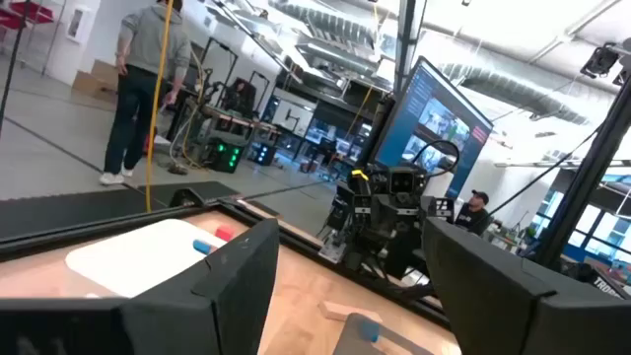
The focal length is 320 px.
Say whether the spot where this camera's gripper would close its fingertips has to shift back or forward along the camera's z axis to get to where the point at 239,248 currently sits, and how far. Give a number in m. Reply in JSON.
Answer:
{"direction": "back", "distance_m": 0.029}

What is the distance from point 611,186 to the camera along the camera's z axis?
13.017 feet

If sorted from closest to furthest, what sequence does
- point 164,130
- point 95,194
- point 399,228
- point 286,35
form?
point 399,228 → point 95,194 → point 164,130 → point 286,35

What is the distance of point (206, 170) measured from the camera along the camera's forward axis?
14.389ft

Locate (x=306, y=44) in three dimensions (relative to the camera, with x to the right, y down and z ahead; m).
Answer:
(-0.197, -2.244, 5.271)

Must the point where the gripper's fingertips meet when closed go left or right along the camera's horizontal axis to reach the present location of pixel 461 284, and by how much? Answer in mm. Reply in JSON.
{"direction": "right", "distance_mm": 26}

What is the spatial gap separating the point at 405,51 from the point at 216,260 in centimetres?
344.7

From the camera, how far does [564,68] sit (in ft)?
11.765

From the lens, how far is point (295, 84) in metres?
5.440

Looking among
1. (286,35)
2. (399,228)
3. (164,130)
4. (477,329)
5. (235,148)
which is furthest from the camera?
(286,35)

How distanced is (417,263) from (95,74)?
19.387 ft

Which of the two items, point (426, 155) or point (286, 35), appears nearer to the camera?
point (426, 155)

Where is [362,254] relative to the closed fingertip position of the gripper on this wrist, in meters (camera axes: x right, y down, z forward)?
(0.095, 0.158, 0.649)

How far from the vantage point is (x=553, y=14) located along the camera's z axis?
119.40 inches

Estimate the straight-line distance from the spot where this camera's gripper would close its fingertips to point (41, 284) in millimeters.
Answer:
403

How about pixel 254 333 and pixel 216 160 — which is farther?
pixel 216 160

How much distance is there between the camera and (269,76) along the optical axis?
537.8 cm

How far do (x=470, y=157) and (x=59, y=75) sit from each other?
20.031 feet

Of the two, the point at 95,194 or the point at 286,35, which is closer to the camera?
the point at 95,194

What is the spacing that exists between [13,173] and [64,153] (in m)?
0.736

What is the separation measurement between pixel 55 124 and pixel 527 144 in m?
5.933

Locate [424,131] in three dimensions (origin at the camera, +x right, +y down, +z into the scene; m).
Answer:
(0.414, -0.190, 1.241)

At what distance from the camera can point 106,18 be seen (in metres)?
4.972

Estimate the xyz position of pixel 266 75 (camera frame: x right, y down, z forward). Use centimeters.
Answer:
(-86.5, -176.9, 537.0)

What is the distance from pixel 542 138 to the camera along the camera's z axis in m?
4.414

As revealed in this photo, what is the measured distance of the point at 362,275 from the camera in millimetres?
746

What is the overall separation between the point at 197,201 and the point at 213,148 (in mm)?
3935
